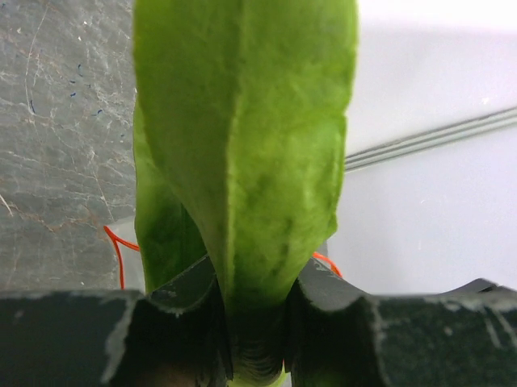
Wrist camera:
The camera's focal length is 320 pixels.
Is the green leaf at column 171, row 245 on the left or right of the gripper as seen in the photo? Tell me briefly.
Going by the photo, left.
